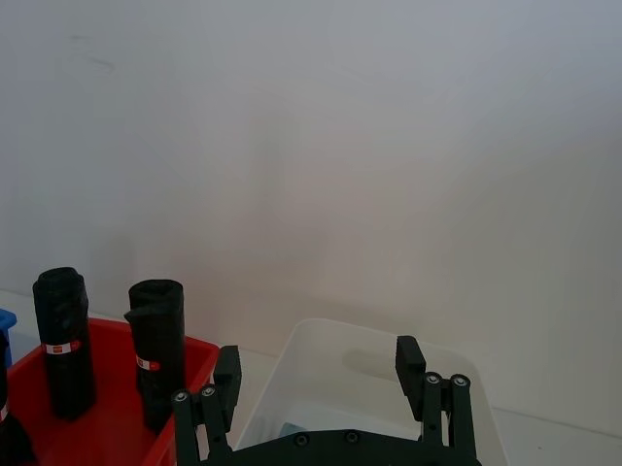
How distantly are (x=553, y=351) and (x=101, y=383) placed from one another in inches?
21.43

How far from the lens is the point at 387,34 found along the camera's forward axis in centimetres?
38.4

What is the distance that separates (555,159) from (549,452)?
342mm

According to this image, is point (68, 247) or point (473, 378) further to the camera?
point (68, 247)

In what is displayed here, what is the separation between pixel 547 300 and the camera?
0.445 m

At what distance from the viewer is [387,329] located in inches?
19.47

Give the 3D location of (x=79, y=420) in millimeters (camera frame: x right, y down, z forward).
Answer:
(-241, 197, 397)

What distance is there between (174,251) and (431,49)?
393 millimetres

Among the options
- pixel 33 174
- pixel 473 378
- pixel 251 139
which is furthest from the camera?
pixel 33 174

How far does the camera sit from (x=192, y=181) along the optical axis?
475mm

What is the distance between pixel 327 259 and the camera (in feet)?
1.567

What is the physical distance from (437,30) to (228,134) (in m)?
0.248

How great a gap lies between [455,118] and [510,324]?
0.257 metres

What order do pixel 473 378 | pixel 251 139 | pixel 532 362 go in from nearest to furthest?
1. pixel 473 378
2. pixel 251 139
3. pixel 532 362

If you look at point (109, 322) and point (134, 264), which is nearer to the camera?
point (109, 322)

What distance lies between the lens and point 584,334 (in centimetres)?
45.0

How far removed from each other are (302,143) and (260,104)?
6.4cm

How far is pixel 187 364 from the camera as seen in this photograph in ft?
1.420

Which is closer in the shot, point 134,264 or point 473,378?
point 473,378

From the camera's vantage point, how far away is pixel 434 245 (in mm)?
447

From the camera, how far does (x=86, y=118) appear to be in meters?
0.473

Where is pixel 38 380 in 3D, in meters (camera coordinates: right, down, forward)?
(-0.274, 0.148, 0.383)

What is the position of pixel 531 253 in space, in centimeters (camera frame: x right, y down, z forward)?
(25.1, 2.3, 43.1)
